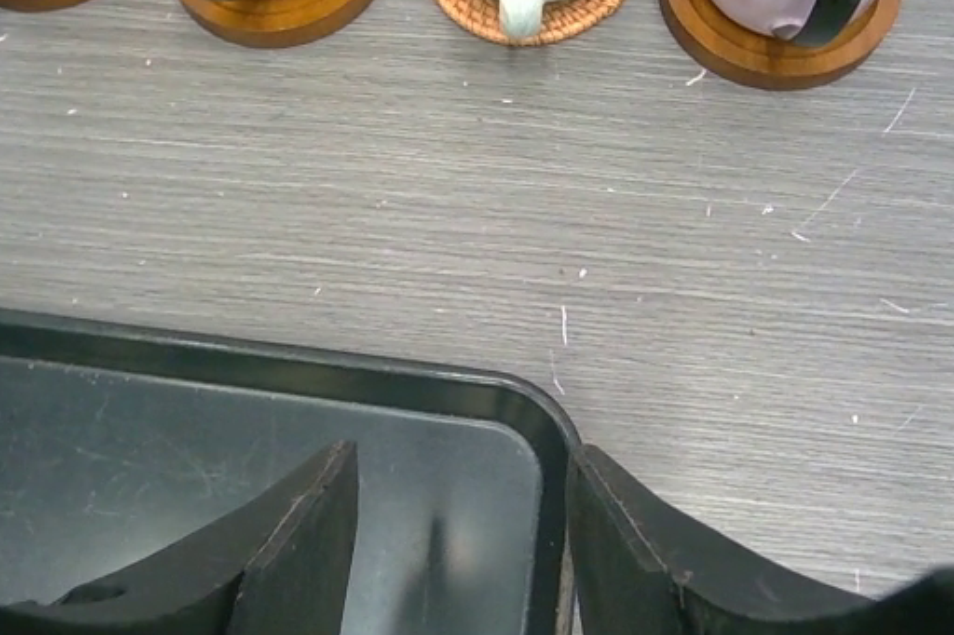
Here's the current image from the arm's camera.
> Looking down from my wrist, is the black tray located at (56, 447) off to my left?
yep
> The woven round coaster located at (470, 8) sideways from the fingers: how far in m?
right 0.002 m
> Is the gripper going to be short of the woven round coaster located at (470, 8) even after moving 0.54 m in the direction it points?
nope
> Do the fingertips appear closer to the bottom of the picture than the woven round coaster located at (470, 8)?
yep
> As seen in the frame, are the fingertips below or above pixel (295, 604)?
above
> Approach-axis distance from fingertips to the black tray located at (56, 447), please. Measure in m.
approximately 0.085 m
